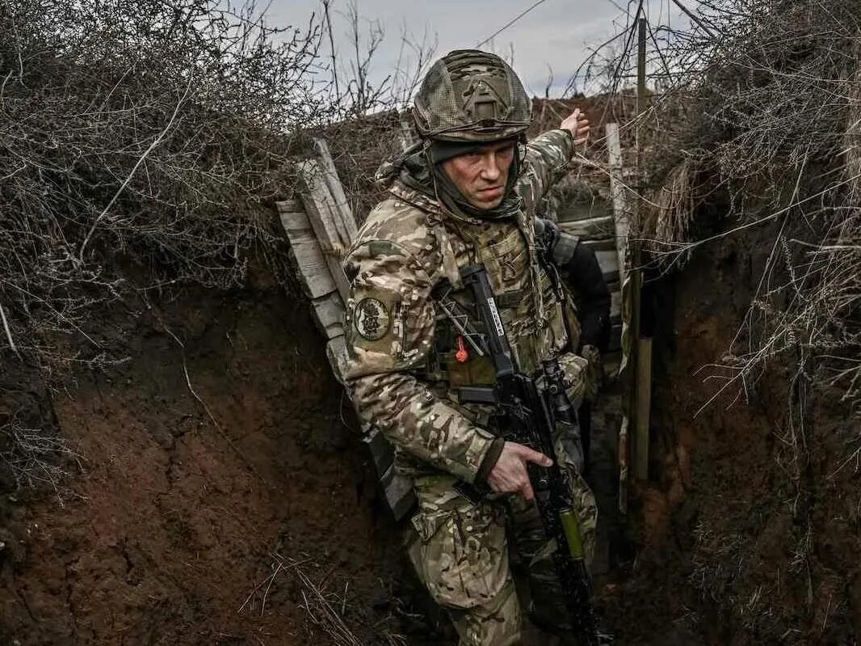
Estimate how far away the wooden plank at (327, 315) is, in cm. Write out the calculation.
Opposite edges: (325, 296), (340, 335)
Actual span ≈ 21.2 cm
Span in pixels = √((340 − 325)² + (335 − 296)²) = 42 px
Focal length ≈ 760 px
Distance = focal length × actual span / span in pixels = 760 × 21.2 / 42 = 383.6 cm
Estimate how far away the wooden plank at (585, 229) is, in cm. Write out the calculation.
Opposite edges: (558, 226), (613, 219)
Actual span ≈ 33.5 cm
Span in pixels = √((613 − 558)² + (226 − 219)²) = 55 px
Distance = focal length × actual span / span in pixels = 760 × 33.5 / 55 = 462.9 cm
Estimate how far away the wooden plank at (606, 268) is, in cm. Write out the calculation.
Opposite edges: (606, 250), (609, 282)
Actual span ≈ 18.8 cm
Span in pixels = √((609 − 606)² + (282 − 250)²) = 32 px
Distance = focal length × actual span / span in pixels = 760 × 18.8 / 32 = 446.5 cm
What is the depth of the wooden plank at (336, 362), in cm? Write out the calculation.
Opposite edges: (340, 334), (340, 383)
Actual span ≈ 24.2 cm
Span in pixels = 383 − 334 = 49 px
Distance = focal length × actual span / span in pixels = 760 × 24.2 / 49 = 375.3 cm
